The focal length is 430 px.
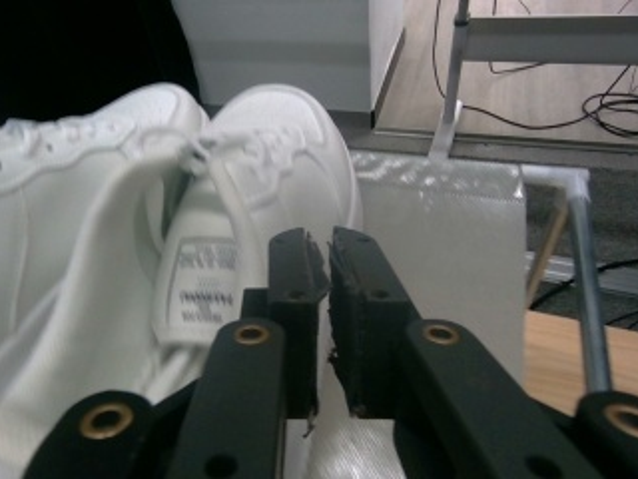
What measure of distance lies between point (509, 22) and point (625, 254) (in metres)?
0.771

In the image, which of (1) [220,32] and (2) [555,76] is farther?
(2) [555,76]

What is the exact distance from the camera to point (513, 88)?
6.067 feet

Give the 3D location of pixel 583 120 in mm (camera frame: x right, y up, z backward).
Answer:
(956, 433, -1655)

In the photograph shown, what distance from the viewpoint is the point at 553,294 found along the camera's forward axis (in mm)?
1039

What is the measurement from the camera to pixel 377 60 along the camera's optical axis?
168.9cm

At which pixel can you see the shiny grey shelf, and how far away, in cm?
[447, 228], 25.5 cm

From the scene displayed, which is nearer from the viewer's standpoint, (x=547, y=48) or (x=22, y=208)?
(x=22, y=208)

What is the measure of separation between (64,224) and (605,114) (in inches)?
75.84

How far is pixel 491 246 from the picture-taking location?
0.797ft

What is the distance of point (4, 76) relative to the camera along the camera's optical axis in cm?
103.7

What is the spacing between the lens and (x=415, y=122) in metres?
1.748

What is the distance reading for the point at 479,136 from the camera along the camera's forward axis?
1.656 metres

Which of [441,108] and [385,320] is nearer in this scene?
[385,320]

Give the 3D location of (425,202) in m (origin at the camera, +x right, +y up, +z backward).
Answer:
(0.064, 0.023, -0.270)

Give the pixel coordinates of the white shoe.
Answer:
[162, 290]

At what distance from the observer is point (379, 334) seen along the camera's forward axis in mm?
79

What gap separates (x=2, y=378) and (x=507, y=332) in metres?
0.224

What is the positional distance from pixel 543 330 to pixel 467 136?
1382 mm
